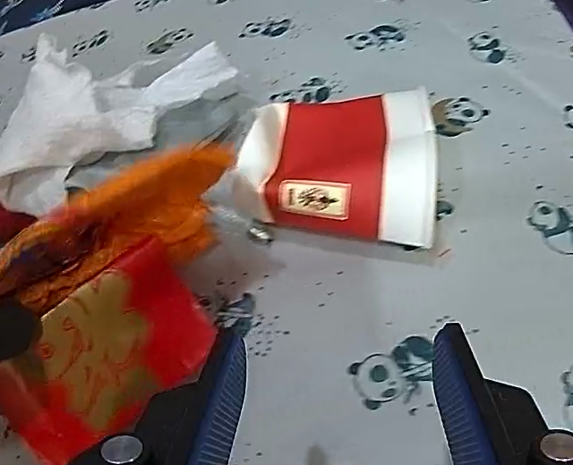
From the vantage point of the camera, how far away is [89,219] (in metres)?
0.180

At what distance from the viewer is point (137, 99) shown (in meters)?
0.289

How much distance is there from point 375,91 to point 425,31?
0.235 feet

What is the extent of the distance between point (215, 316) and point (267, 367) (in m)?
0.035

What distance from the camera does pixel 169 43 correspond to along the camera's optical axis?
40.0 cm

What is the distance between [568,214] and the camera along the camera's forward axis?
0.745 ft

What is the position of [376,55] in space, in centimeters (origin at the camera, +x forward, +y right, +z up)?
(33.1, 5.5, 11.0)

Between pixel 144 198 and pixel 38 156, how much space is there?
0.325 feet

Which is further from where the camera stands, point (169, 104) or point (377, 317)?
point (169, 104)

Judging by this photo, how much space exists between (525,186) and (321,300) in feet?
0.361

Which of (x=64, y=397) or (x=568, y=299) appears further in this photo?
(x=568, y=299)

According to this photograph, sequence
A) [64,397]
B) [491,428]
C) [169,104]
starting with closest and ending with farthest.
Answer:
[491,428]
[64,397]
[169,104]

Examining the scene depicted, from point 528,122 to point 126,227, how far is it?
0.208 meters

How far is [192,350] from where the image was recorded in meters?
0.213

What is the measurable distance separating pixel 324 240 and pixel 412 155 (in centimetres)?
5.6

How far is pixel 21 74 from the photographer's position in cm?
44.3

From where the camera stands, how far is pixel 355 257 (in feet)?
0.784

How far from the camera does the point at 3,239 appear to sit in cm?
29.3

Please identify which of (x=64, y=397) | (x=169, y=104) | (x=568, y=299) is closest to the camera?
(x=64, y=397)

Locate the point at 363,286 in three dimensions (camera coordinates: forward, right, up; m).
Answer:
(0.229, 0.032, -0.023)

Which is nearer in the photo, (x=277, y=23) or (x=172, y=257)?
(x=172, y=257)

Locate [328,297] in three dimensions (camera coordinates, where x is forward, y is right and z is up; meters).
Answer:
(0.230, 0.017, -0.027)

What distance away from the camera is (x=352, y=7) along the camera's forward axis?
1.240 feet
